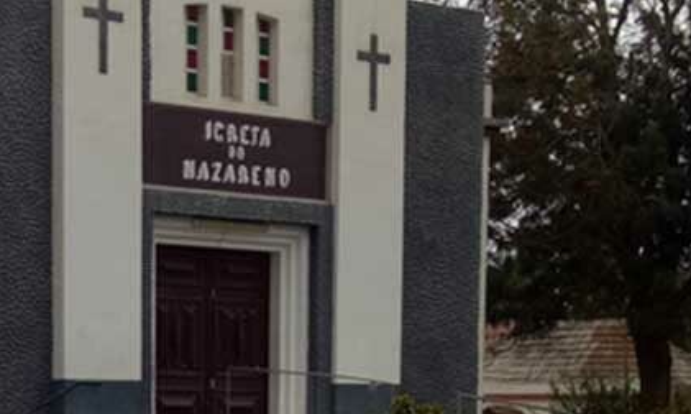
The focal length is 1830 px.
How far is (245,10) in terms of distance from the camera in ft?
63.8

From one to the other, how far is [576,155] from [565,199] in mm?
646

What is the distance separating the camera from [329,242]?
20.1 metres

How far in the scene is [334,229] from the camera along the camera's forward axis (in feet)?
65.8

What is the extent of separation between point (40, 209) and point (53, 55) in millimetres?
1541

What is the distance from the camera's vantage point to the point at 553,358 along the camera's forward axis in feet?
136

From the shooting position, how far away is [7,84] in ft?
57.6

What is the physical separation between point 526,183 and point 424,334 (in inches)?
211

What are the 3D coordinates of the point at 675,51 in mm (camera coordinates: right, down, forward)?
(4635, -2192, 26230)

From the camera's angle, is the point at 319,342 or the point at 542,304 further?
the point at 542,304

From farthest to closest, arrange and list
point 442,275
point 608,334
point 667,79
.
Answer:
point 608,334, point 667,79, point 442,275

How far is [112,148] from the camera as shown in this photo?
18.2 meters

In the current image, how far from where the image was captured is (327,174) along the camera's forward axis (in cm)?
2018

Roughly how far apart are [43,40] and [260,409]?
4.86 meters

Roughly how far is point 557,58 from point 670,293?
377 centimetres

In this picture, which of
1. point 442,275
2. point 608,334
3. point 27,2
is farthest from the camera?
point 608,334

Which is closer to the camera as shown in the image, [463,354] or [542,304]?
[463,354]

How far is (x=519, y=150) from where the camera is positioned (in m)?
25.9

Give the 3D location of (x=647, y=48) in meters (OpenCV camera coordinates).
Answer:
(4.29, -2.26, 26.48)

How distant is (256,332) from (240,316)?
12.5 inches

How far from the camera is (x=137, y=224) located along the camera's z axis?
18.3 m

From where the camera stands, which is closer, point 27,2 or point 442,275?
point 27,2

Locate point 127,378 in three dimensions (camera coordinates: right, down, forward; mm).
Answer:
(-2192, 1727, 18288)
